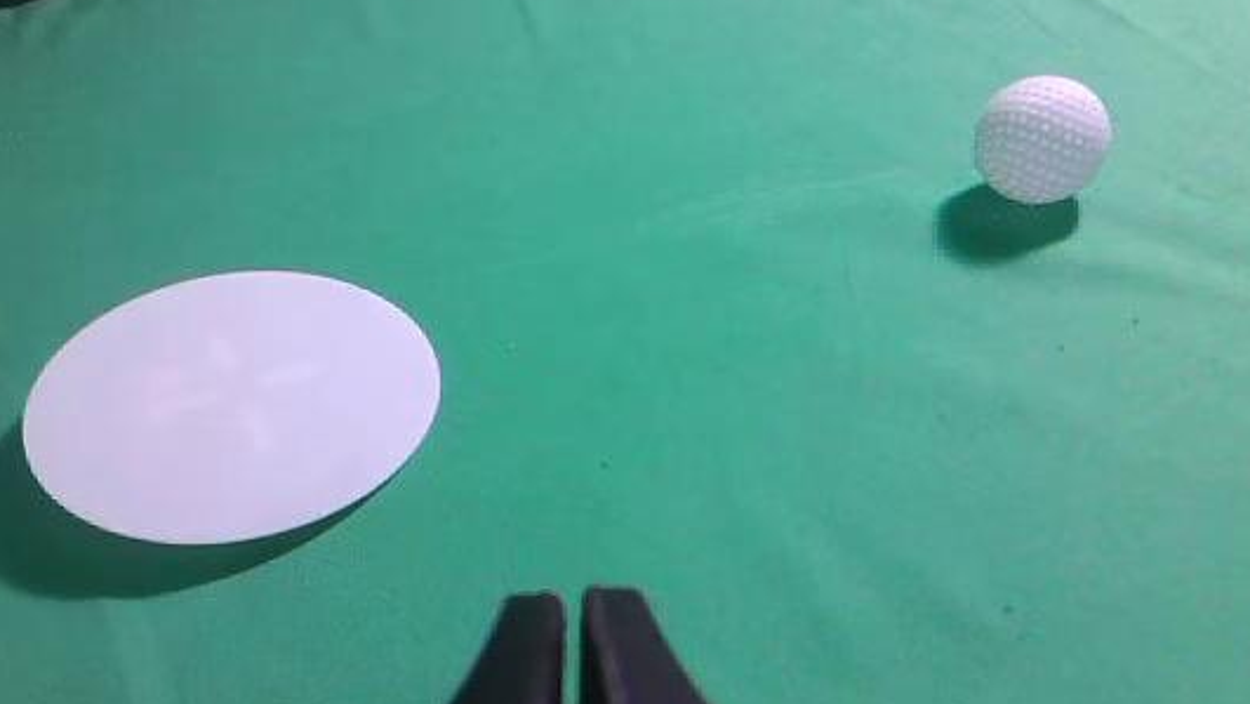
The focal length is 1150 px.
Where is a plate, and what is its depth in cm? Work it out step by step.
Pixel: (231, 408)
Opposite edges: (24, 437), (441, 377)
Span in the image = sqrt((441 - 24)^2 + (437 - 377)^2) = 421 px
Actual span: about 11.8 cm
Distance = focal length * actual span / span in the image = 1150 * 11.8 / 421 = 32.2 cm
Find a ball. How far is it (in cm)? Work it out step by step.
Pixel: (1044, 137)
Opposite edges: (1044, 76), (1044, 206)
Span in the image = 206 - 76 = 130 px
Actual span: about 4.0 cm
Distance = focal length * actual span / span in the image = 1150 * 4.0 / 130 = 35.4 cm
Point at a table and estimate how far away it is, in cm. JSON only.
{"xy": [745, 462], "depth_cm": 30.8}
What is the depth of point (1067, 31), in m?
0.469
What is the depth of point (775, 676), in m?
0.257
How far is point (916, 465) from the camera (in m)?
0.301
